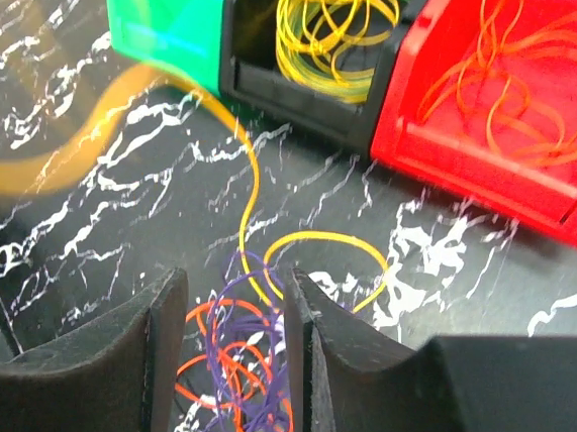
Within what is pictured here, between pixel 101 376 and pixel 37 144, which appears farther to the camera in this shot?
pixel 37 144

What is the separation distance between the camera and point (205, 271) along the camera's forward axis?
301 mm

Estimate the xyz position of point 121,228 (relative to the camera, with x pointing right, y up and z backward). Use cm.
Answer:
(-13.0, -1.0, -33.3)

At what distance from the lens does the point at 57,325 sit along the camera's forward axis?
31.7cm

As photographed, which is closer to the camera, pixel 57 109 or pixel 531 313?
pixel 531 313

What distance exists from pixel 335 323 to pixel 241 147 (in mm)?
253

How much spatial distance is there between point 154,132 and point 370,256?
205mm

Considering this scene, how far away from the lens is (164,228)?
0.322 metres

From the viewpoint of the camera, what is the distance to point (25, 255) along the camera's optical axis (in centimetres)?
34.9

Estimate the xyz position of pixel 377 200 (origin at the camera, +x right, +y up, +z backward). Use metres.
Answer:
(0.057, 0.010, -0.288)

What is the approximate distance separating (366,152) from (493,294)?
10.7 centimetres

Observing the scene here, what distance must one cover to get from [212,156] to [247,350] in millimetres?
147

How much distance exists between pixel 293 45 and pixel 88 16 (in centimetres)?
25.8

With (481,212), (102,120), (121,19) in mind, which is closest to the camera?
(481,212)

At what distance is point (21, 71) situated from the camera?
0.436 metres

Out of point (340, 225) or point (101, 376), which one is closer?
point (101, 376)

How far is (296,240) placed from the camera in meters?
0.292

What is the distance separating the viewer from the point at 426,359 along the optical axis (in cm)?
3.8

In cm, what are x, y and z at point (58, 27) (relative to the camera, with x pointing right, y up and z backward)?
(-24.2, 19.8, -44.4)

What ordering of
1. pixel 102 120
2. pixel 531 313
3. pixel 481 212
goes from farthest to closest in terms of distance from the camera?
pixel 102 120 > pixel 481 212 > pixel 531 313

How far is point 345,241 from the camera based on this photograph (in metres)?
0.284

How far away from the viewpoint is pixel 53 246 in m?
0.345

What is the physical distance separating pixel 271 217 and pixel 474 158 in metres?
0.132
